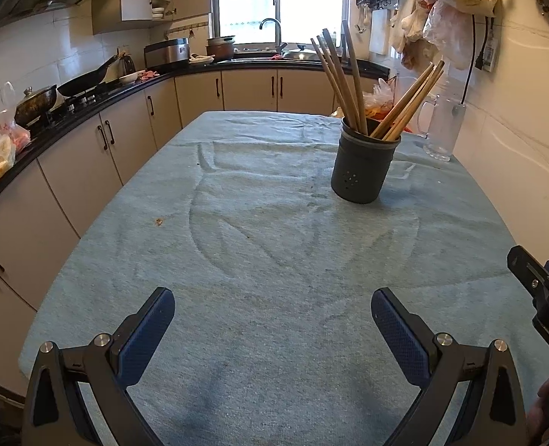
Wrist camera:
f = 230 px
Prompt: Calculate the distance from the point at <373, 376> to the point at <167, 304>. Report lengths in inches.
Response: Approx. 6.5 inches.

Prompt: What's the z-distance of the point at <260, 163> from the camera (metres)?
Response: Approx. 0.379 metres.

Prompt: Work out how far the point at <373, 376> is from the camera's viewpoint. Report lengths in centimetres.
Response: Approx. 14.8 centimetres.

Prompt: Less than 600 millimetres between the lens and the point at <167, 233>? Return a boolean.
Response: True

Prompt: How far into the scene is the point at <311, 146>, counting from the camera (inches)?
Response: Approx. 16.7 inches.

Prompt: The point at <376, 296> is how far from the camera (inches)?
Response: Approx. 4.1 inches.

